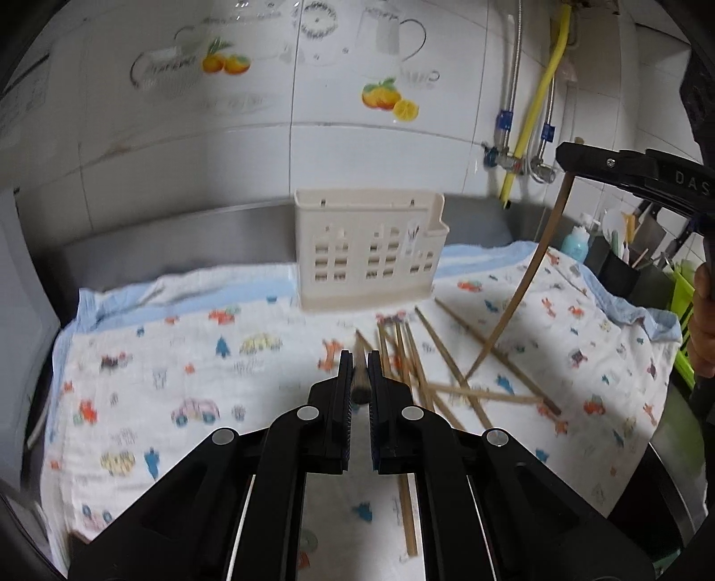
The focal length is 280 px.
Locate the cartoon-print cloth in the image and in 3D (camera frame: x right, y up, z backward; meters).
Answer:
(188, 367), at (-0.191, -0.086, -0.254)

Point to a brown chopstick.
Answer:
(360, 387)

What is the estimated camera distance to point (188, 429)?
19.6 cm

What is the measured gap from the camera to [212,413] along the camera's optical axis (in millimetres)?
217

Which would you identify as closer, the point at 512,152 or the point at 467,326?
the point at 467,326

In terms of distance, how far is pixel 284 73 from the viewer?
0.271 m

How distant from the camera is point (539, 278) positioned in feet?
1.595

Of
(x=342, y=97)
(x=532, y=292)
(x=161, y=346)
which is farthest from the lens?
(x=532, y=292)

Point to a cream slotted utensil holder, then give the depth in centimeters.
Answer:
(367, 255), 31.9 centimeters

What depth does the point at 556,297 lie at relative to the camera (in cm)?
43.5

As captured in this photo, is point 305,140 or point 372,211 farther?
point 305,140

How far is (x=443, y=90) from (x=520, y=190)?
333mm

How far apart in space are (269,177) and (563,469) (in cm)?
51.7

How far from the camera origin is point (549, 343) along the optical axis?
335 millimetres

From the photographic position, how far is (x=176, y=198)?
310mm

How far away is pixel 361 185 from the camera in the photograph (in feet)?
1.372

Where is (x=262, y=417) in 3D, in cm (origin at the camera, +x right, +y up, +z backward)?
(-9.2, -11.9, -22.5)

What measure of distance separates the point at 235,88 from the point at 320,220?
0.225 meters

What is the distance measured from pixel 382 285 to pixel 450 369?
0.137 metres

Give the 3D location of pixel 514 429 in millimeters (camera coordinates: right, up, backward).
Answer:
(160, -146, -227)
